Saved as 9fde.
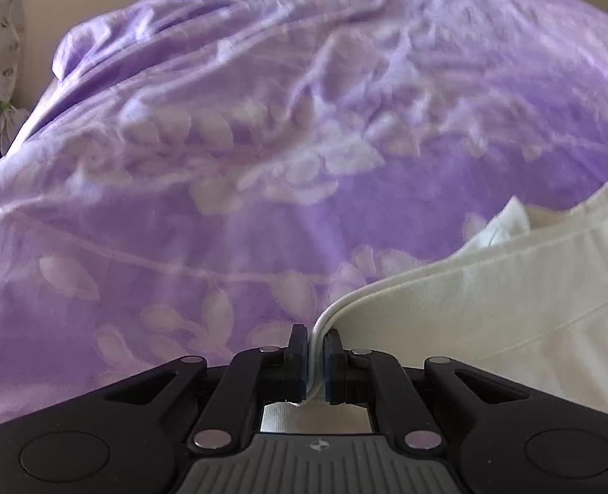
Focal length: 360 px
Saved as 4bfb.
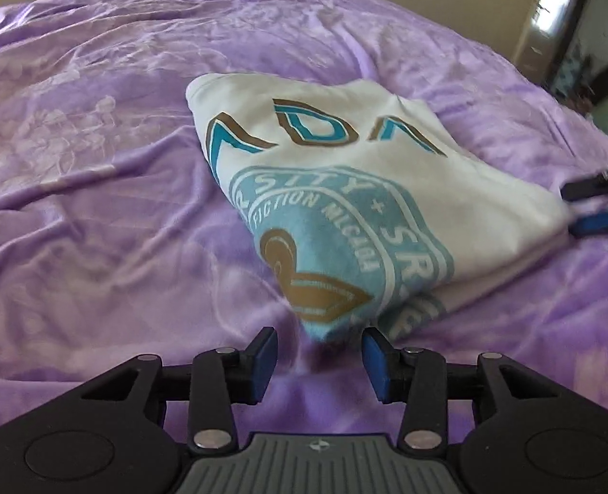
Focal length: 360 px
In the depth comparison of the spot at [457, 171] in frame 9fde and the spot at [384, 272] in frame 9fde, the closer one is the spot at [384, 272] in frame 9fde.
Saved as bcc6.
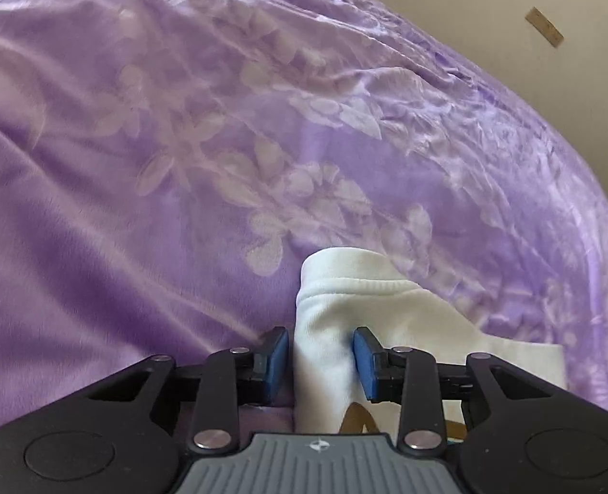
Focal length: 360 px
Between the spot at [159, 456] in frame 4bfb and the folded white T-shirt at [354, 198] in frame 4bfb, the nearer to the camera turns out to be the spot at [159, 456] in frame 4bfb.
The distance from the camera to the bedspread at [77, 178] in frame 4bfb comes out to 8.7 inches.
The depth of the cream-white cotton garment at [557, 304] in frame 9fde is 6.1 inches.
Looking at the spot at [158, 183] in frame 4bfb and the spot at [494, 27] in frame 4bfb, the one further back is the spot at [494, 27] in frame 4bfb.
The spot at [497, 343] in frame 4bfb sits 6.5 inches from the camera.
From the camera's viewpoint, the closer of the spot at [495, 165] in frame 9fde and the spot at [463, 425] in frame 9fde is the spot at [463, 425] in frame 9fde.
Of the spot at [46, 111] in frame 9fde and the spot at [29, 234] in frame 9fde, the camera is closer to the spot at [29, 234] in frame 9fde.
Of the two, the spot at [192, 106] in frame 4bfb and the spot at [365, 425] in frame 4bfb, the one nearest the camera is the spot at [365, 425] in frame 4bfb.
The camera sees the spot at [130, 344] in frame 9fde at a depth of 6.0 inches.
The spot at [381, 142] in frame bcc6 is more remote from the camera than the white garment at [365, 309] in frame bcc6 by 5.2 inches.
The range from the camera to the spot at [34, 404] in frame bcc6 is 2.8 inches.
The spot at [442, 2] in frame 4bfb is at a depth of 70.5 inches.
